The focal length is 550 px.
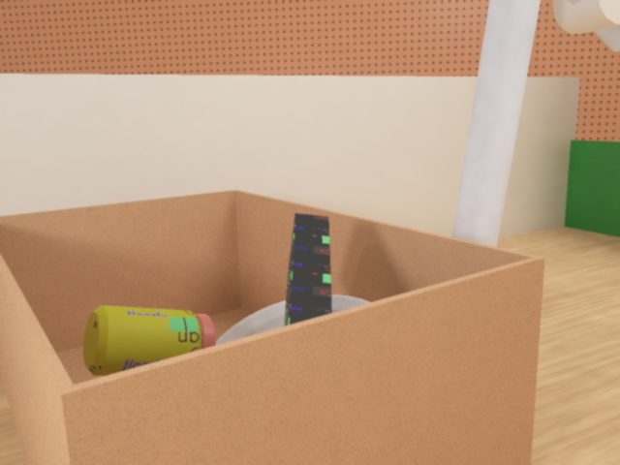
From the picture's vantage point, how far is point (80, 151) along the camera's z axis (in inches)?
38.37

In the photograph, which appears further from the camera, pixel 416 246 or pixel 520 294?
pixel 416 246

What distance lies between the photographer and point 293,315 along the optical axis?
0.451 m

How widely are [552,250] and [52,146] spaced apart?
3.741 ft

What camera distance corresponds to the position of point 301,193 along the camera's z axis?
1196 millimetres

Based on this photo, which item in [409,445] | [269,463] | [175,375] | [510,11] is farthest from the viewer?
[510,11]

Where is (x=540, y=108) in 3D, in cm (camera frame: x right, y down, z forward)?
(62.3, -33.5, 148.9)

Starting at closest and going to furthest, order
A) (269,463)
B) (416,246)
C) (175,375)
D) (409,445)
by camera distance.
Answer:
1. (175,375)
2. (269,463)
3. (409,445)
4. (416,246)

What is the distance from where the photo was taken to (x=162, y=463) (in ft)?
1.005

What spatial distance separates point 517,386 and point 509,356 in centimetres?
3.7

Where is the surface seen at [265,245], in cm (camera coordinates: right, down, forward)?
(-7.2, 2.1, 89.7)

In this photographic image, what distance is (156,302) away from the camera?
3.003ft

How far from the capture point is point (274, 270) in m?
0.885

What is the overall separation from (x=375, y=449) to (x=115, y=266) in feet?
1.946

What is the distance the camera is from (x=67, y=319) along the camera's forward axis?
839mm

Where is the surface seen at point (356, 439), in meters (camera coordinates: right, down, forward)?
(0.033, 0.147, 0.390)

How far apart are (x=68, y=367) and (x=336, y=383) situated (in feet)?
1.839

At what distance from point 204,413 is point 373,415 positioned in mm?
136

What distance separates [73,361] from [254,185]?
0.498 m

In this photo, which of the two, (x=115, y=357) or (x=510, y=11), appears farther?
(x=510, y=11)

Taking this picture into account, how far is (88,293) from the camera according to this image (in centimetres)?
85.0

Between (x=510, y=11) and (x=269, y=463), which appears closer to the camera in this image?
(x=269, y=463)

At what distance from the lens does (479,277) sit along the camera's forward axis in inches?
17.28
